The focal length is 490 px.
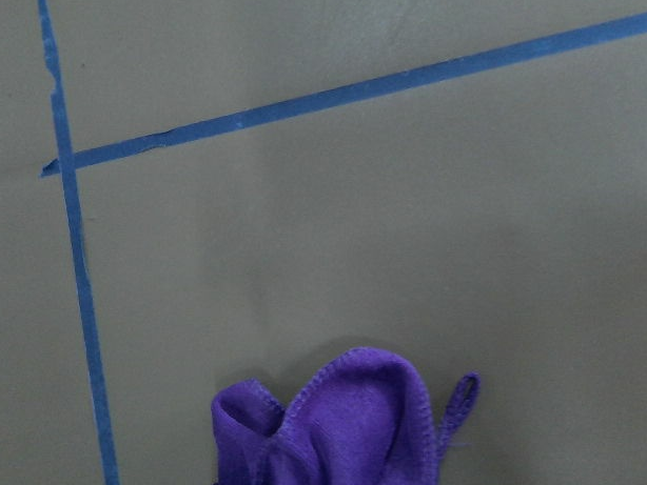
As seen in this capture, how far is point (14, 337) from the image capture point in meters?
0.303

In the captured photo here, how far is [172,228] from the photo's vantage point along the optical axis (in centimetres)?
28.5

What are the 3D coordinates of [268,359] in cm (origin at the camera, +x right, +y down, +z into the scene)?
(-3.1, 6.5, 27.2)

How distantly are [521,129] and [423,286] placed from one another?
9.5cm

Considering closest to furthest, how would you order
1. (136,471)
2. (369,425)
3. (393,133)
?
(369,425) → (393,133) → (136,471)

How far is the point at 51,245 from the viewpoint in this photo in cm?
30.0

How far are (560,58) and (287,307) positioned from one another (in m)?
0.193

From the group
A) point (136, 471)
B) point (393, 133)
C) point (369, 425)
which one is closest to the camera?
point (369, 425)

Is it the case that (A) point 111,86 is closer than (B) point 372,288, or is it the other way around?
(B) point 372,288

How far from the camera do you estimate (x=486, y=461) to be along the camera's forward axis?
0.248 metres

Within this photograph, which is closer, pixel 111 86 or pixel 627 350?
pixel 627 350

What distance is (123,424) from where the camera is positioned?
11.32 inches

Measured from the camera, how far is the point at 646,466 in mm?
233

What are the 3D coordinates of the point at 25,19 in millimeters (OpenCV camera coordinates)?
(-188, -141, 308)

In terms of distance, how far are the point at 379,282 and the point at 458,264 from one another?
0.042 metres

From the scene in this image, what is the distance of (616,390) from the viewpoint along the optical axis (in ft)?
0.776

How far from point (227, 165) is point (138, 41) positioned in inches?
3.75

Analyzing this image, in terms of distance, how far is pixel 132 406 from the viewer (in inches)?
11.29

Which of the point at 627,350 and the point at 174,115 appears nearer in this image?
the point at 627,350

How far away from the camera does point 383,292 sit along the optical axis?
0.260m

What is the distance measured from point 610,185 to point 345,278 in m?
0.141

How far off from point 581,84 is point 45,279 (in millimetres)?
322

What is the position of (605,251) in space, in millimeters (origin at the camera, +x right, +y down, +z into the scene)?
(140, 5, 239)
